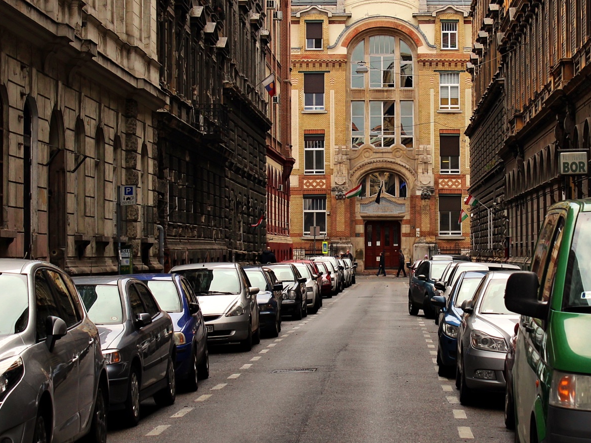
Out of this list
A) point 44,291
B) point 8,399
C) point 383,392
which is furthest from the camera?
point 383,392

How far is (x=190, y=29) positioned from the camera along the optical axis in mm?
43676

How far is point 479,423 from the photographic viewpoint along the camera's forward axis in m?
12.3

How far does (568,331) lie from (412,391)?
919cm

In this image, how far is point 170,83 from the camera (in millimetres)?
39877

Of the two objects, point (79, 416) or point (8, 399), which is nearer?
point (8, 399)

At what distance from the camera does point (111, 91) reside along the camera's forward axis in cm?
3211

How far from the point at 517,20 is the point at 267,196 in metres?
24.3

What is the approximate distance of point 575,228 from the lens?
22.9 feet

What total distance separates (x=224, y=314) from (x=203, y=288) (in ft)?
3.74

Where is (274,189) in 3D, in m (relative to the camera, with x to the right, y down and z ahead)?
(-1.32, -2.07, 75.44)

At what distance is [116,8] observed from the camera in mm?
32919

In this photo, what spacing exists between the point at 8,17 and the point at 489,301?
40.9 feet

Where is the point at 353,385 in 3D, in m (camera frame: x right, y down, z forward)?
(0.80, 2.24, 16.00)

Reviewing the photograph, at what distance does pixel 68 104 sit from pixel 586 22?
15.3m

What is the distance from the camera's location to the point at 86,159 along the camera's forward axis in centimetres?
2963

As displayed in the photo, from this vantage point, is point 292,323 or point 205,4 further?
point 205,4

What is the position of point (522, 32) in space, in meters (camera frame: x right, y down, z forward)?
(9.77, -8.15, 50.07)

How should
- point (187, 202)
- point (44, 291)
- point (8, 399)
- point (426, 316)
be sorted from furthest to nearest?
1. point (187, 202)
2. point (426, 316)
3. point (44, 291)
4. point (8, 399)

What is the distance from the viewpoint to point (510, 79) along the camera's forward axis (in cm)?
5471

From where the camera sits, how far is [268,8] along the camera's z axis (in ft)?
238

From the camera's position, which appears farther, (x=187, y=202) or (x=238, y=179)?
(x=238, y=179)

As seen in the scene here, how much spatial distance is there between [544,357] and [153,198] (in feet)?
102
